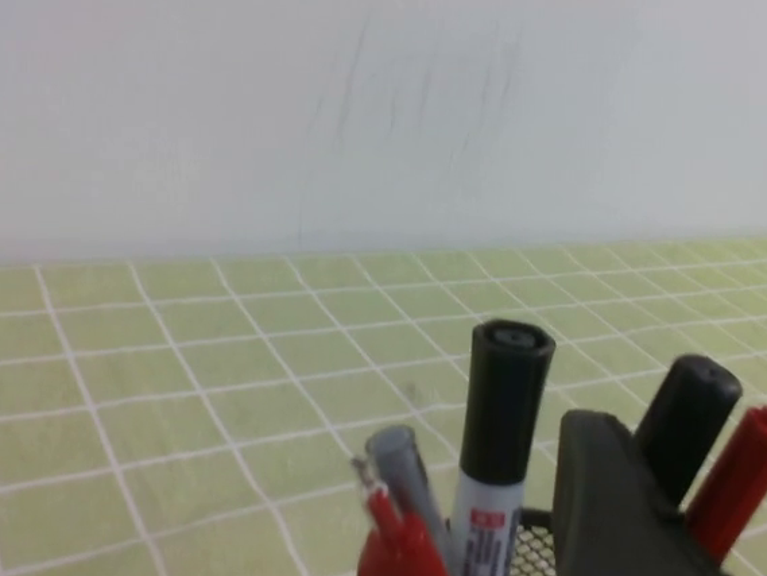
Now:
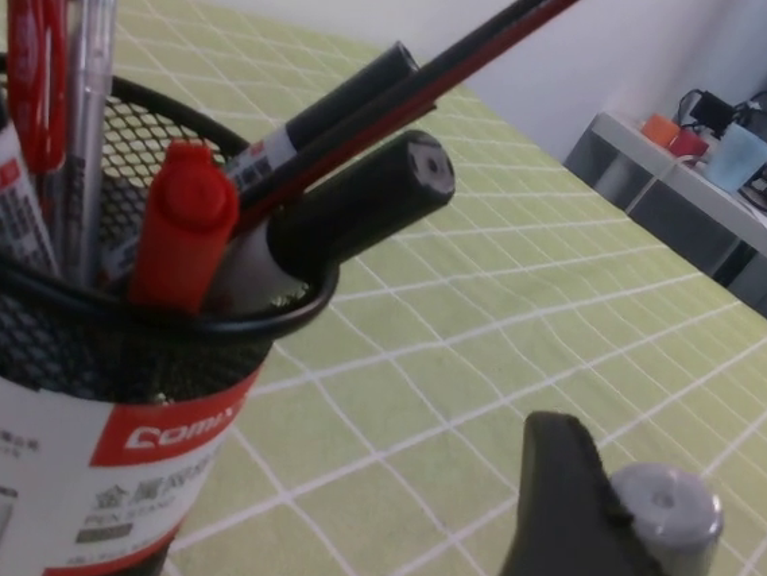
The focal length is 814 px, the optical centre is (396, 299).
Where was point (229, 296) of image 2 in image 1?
out of view
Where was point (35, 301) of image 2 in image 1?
moved
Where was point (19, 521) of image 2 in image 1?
out of view
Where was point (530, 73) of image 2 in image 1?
out of view
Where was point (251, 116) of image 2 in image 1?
[651, 369]
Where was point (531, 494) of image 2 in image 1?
on the gripper
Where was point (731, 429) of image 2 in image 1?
out of view
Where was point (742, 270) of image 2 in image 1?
out of view
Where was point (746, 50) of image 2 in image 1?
out of view
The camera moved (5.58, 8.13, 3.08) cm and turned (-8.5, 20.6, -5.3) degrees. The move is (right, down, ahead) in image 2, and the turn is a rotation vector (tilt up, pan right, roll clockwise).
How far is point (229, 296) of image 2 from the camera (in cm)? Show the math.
Same point in image 1: out of view, so can't triangulate
Depth ≈ 16.8 cm
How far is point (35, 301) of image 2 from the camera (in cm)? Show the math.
Same point in image 1: it moved, so can't triangulate
Depth ≈ 12.7 cm
